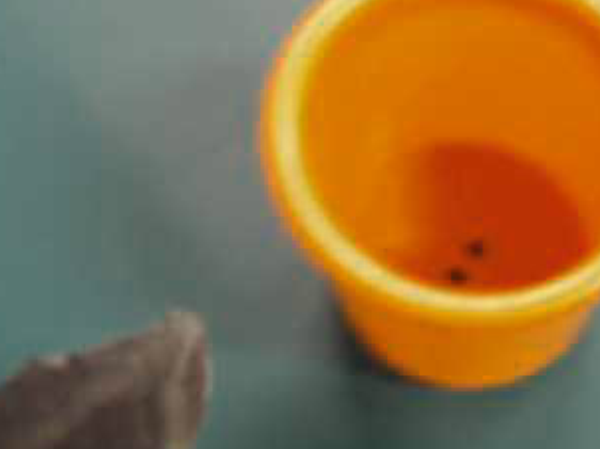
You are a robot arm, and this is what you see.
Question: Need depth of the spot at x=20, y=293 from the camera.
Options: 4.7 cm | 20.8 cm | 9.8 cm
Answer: 20.8 cm

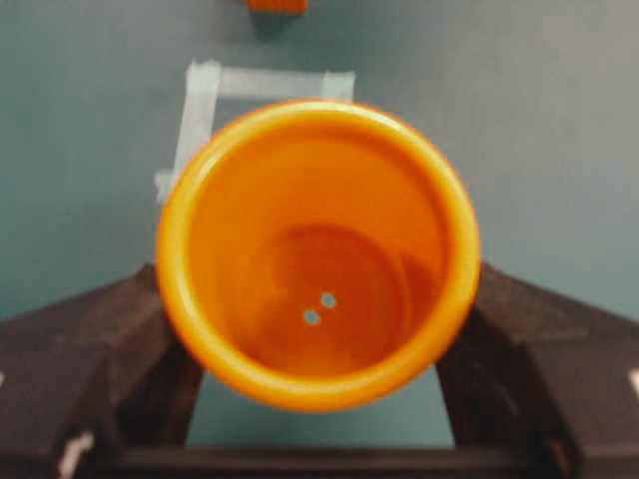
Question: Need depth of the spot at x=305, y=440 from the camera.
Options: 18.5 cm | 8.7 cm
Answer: 18.5 cm

